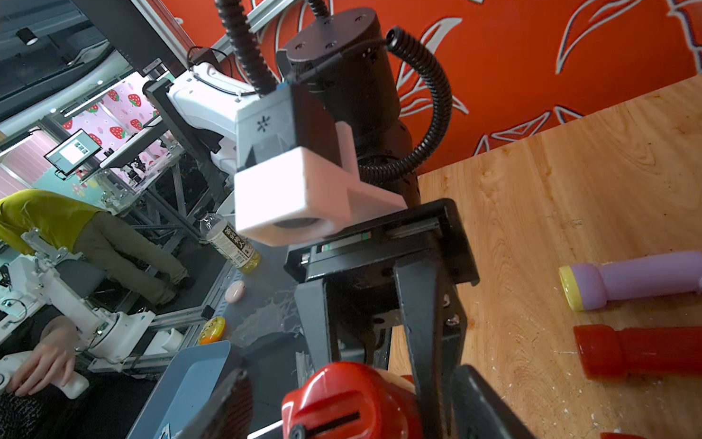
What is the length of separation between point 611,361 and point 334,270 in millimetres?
295

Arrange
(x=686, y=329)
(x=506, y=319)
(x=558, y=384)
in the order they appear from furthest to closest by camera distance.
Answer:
(x=506, y=319)
(x=558, y=384)
(x=686, y=329)

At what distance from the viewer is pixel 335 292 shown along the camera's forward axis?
0.567 ft

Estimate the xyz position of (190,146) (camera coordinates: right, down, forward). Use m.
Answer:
(-0.241, -0.103, 0.474)

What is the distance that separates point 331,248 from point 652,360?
31.5 cm

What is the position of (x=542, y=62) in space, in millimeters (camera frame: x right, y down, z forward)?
(347, -267, 564)

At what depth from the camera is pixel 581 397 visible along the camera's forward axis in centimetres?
32.0

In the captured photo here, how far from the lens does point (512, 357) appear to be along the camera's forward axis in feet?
1.230

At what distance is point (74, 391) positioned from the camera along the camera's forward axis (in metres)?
0.742

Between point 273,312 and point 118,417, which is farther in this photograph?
point 118,417

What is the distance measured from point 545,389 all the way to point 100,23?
42.04 inches

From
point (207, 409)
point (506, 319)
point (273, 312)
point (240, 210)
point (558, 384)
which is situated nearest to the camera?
point (207, 409)

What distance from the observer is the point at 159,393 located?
656 millimetres

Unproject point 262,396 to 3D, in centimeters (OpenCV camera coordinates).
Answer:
(-14.5, 27.1, 54.0)

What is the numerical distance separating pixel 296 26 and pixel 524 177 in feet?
1.629

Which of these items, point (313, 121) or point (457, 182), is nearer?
point (313, 121)

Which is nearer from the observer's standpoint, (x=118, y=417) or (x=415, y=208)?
(x=415, y=208)

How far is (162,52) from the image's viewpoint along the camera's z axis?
2.573 ft

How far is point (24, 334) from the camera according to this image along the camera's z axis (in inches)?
30.55

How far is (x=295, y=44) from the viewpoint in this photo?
0.642 ft

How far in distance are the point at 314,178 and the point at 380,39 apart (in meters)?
0.102

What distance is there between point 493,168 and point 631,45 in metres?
0.284

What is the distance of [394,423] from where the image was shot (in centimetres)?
10.1
